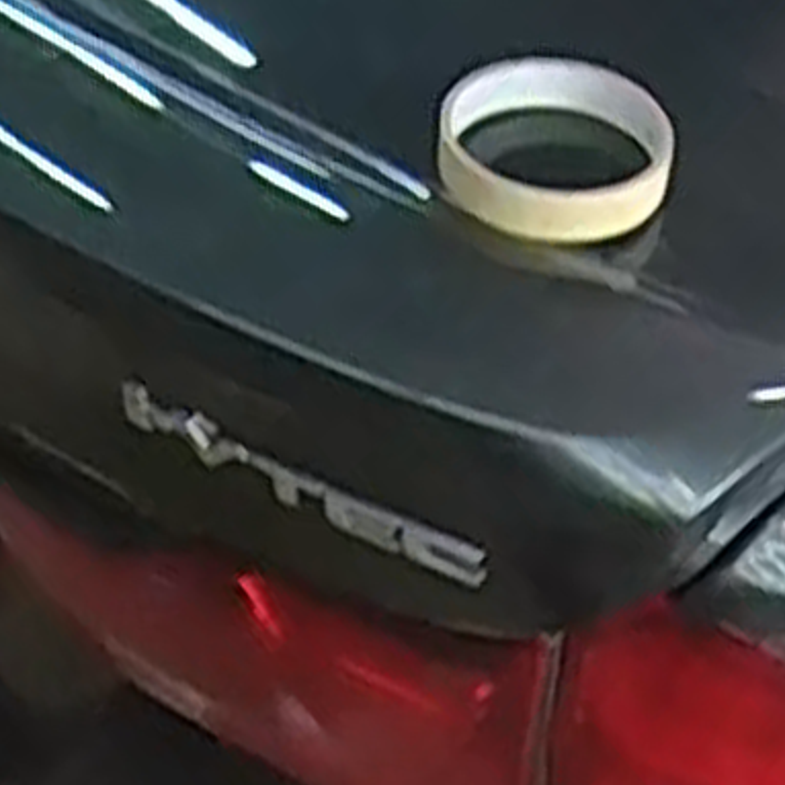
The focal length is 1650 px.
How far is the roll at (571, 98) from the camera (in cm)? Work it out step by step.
Opposite edges: (435, 150), (675, 150)
Actual size ≈ 8.5 cm
Apparent size = 675 - 435 = 240 px
Distance from the camera = focal length · actual size / apparent size = 1650 · 8.5 / 240 = 58.4 cm
